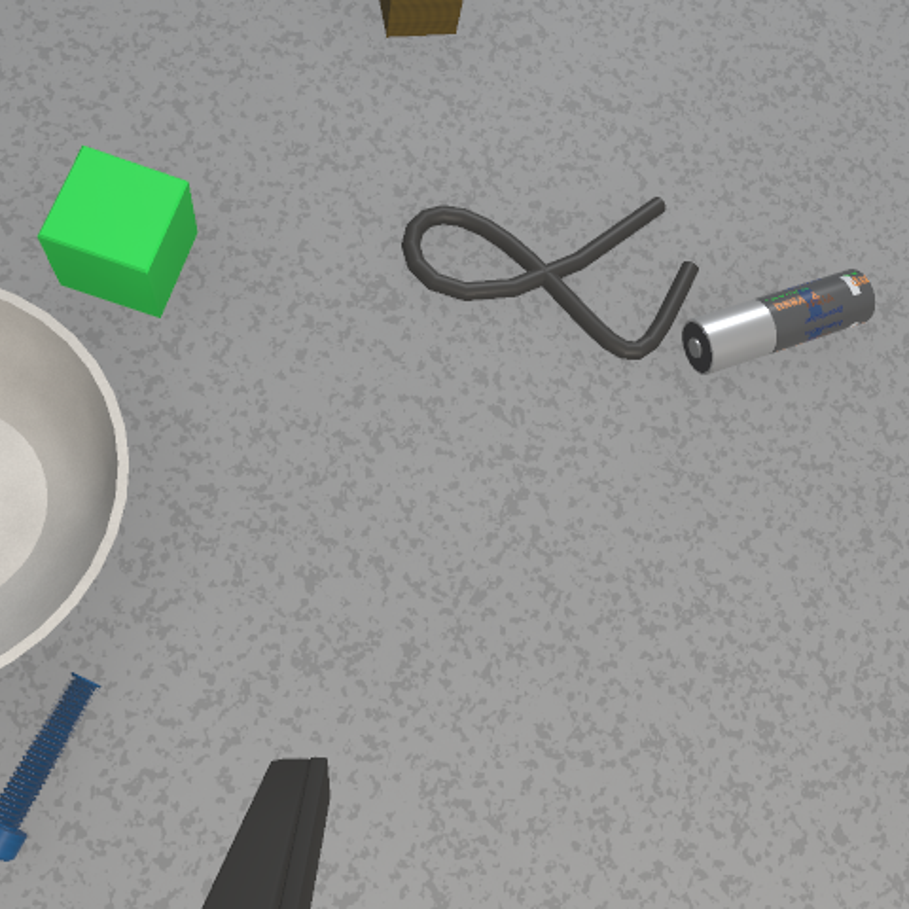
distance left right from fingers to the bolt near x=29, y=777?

150 millimeters left

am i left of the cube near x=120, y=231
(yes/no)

No

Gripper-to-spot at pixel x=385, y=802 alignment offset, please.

51 millimeters left; 139 millimeters down

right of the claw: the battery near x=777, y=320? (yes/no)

Yes

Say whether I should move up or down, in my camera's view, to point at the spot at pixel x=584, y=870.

Down

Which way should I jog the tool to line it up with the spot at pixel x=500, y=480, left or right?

Left

